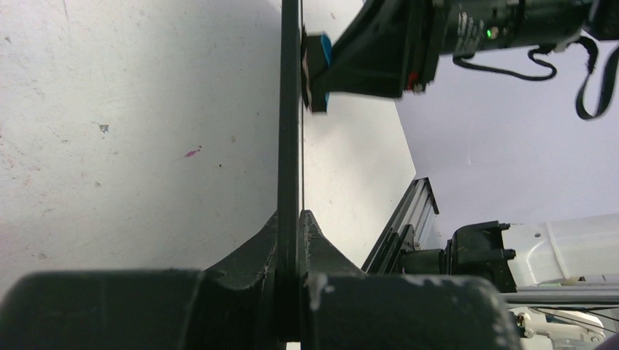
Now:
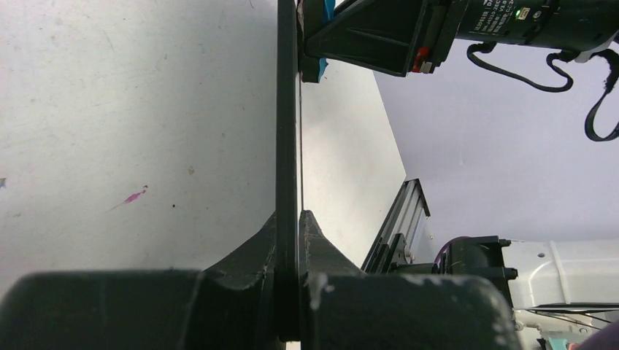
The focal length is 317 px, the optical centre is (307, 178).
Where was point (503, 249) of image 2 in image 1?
[503, 232]
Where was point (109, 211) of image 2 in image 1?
[174, 162]
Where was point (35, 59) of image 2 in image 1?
[127, 39]
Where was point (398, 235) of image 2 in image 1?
[408, 225]
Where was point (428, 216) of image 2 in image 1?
[436, 213]
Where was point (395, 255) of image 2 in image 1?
[404, 244]
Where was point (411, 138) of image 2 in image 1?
[421, 138]
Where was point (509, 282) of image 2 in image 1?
[509, 262]
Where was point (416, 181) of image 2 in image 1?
[425, 180]
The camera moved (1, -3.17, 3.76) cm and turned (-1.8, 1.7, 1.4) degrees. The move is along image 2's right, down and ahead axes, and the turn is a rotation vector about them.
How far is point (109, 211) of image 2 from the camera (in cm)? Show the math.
Match in image 1: (174, 162)
Lens distortion: small
Corrected for the turn = (174, 162) rotated by (1.8, -1.7, -1.4) degrees = (162, 155)
Disparity in y = 155 - 211 = -56 px
Pixels from centre = 155 - 178 = -23 px
Depth = (focal length * move down - pixels from centre * move ahead) / disparity = (317 * (-3.17) - (-23) * 3.76) / (-56) = (-1004.89 - (-86.48)) / (-56) = -918.41 / (-56) = 16.4 cm
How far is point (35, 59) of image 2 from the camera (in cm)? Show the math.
Match in image 1: (127, 39)
Lens distortion: small
Corrected for the turn = (127, 39) rotated by (1.8, -1.7, -1.4) degrees = (108, 29)
Disparity in x = 108 - 35 = 73 px
Pixels from centre = 108 - 307 = -199 px
Depth = (focal length * move right - pixels from centre * move ahead) / disparity = (317 * 1 - (-199) * 3.76) / 73 = (317 - (-748.24)) / 73 = 1065.24 / 73 = 14.6 cm
